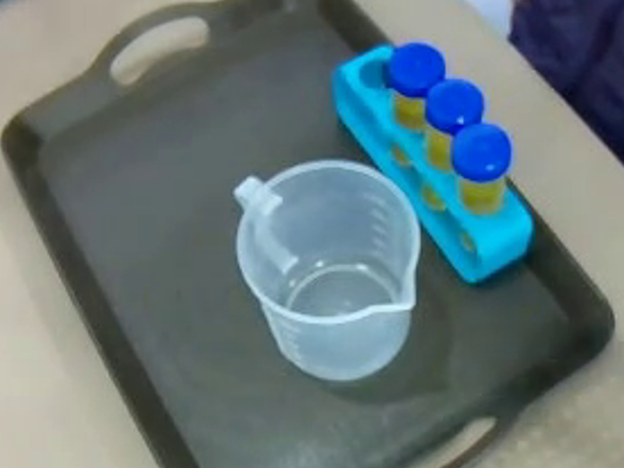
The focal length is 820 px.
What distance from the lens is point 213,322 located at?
0.532 m

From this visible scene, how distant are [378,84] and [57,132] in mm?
254

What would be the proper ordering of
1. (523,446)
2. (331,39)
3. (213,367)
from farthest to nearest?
(331,39) → (213,367) → (523,446)

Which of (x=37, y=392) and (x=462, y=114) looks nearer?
(x=462, y=114)

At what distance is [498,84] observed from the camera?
60.5 centimetres

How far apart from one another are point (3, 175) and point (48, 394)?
190 millimetres

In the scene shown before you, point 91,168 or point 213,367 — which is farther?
point 91,168

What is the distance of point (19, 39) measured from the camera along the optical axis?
2.253ft

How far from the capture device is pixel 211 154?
0.596 metres

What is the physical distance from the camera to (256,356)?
0.519 m

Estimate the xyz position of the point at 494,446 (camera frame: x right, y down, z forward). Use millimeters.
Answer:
(111, 129, 481)

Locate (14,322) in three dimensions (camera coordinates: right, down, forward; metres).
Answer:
(-0.212, 0.058, 0.556)

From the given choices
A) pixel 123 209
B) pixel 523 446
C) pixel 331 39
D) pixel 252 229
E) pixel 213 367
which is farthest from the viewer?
pixel 331 39

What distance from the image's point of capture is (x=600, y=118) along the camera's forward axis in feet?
2.046

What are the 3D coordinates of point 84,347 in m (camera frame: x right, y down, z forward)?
(-0.155, 0.074, 0.541)

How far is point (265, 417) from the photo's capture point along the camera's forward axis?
1.638 feet

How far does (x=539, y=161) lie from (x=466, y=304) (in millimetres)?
126

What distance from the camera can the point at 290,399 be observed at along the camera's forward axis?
50.3 cm

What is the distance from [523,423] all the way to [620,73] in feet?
0.885

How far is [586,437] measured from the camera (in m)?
0.476

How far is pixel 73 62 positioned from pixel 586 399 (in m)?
0.481

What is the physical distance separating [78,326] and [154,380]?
0.074 metres

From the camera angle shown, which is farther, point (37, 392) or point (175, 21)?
point (175, 21)
